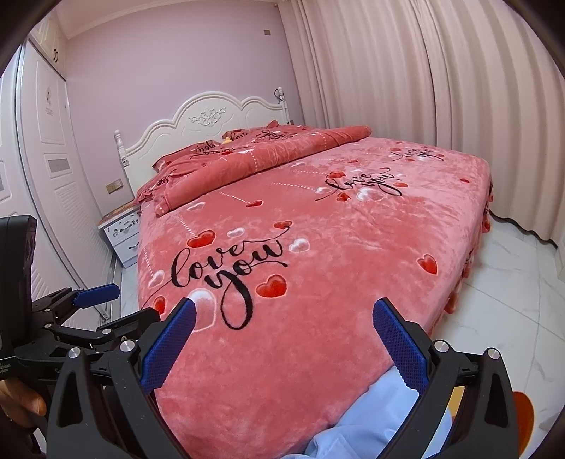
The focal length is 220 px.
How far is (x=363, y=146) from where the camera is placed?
1.270 meters

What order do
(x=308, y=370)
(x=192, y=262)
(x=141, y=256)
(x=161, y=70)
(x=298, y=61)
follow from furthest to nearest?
1. (x=298, y=61)
2. (x=161, y=70)
3. (x=141, y=256)
4. (x=192, y=262)
5. (x=308, y=370)

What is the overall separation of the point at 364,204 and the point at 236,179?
27.06 inches

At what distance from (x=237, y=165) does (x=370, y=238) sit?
79.8 cm

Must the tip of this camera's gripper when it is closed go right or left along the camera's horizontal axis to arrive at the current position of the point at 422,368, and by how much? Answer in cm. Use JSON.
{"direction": "right", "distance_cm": 5.3}

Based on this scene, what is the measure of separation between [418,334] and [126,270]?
204.4 cm

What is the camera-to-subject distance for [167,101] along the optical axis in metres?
1.556

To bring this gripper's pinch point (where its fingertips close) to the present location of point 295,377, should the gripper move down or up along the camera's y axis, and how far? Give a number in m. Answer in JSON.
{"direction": "down", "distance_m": 0.132}

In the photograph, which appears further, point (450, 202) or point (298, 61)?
point (298, 61)

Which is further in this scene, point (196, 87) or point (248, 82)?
point (248, 82)

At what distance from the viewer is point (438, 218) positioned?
1.453ft

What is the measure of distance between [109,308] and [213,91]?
2.118m

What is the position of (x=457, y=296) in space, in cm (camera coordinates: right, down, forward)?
(52.8, 17.2, 48.0)

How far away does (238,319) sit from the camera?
12.48 inches

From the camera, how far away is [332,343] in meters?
0.262

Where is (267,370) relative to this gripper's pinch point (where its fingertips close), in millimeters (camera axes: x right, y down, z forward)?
(-18, 127, 109)

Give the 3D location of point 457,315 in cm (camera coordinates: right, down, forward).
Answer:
(77.1, 33.2, 68.1)

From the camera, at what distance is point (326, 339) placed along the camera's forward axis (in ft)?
0.875

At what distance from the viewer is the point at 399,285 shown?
0.321m

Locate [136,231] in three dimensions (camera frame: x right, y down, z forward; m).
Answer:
(-1.202, -0.063, 1.521)

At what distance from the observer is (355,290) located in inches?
12.86

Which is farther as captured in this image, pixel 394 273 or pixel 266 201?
pixel 266 201

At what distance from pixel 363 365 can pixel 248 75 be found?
2606mm

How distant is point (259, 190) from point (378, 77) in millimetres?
1660

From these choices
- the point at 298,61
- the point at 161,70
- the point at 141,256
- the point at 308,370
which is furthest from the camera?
the point at 298,61

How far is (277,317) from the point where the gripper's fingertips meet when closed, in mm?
196

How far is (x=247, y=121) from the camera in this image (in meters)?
2.096
